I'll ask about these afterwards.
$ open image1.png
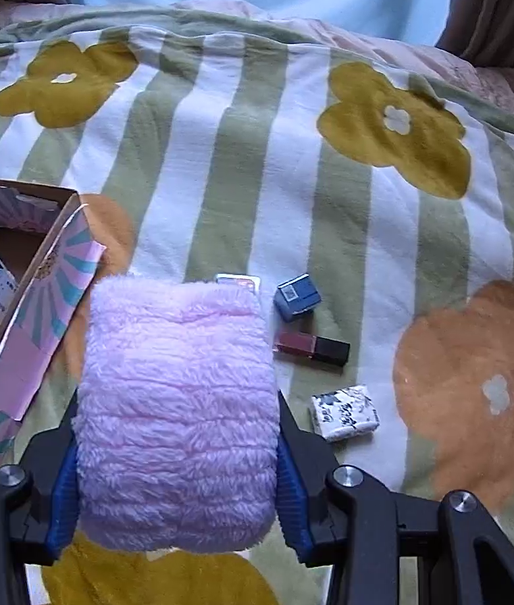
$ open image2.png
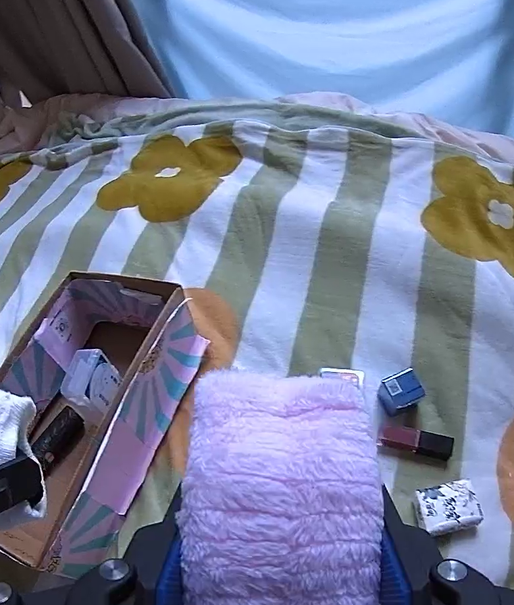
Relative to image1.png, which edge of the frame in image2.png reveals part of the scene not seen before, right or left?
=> left
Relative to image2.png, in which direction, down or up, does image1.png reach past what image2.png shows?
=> down
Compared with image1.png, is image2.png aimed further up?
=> yes
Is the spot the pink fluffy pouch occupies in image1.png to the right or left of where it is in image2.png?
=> left
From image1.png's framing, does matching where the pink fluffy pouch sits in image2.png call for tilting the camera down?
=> no
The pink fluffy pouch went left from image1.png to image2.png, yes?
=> no
